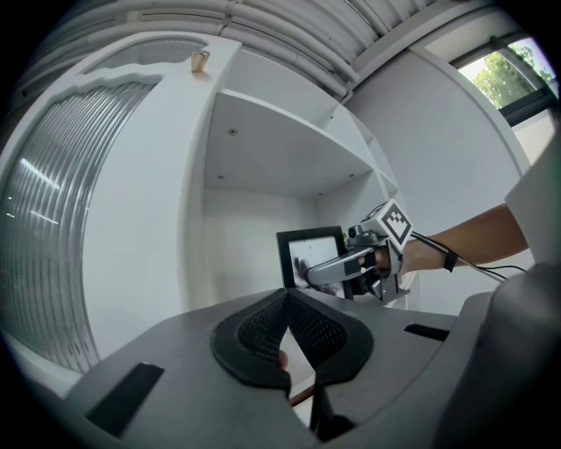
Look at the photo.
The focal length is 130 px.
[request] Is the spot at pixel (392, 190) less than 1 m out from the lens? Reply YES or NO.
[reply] YES.
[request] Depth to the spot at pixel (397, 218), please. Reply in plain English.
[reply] About 0.174 m from the camera.
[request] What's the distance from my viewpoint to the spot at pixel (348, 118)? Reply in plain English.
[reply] That's 0.365 m.
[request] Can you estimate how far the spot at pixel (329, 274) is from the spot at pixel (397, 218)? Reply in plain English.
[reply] That's roughly 0.143 m.
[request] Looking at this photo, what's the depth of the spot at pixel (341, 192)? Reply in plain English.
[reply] Roughly 0.405 m from the viewpoint.
